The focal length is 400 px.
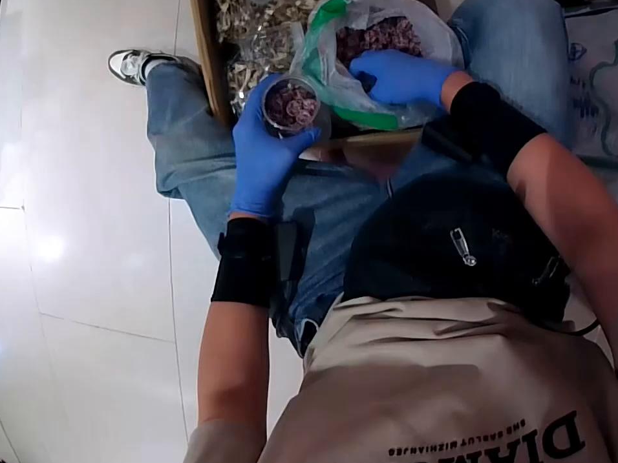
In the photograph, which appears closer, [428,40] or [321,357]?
[321,357]

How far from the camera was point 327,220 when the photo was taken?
49.5 centimetres

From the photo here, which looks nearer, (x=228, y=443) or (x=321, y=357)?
(x=228, y=443)

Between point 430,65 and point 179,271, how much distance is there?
0.93 meters

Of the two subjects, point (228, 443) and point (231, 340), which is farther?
point (231, 340)

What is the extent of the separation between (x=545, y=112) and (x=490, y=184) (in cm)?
13.0

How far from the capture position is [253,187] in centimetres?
48.5

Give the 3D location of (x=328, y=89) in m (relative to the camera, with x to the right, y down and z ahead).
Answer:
(0.027, -0.193, 0.516)

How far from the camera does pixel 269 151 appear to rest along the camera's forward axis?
48.4cm

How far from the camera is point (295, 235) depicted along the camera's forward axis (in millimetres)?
469

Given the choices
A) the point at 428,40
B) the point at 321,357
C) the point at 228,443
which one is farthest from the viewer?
the point at 428,40

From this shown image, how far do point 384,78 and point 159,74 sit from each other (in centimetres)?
59.3

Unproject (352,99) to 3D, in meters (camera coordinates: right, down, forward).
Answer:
(0.057, -0.174, 0.503)

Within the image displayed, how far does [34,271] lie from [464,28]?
1502 millimetres

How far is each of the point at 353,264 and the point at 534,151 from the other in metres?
0.22

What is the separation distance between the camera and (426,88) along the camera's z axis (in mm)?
465

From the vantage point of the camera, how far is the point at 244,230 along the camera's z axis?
488 mm

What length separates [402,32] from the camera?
1.814 ft

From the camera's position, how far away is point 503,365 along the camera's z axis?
26.3 cm

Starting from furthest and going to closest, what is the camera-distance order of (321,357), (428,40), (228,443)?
(428,40) → (321,357) → (228,443)

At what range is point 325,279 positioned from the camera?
47.6 cm

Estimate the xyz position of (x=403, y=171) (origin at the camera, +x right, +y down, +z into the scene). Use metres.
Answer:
(0.116, -0.075, 0.480)

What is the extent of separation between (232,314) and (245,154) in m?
0.20
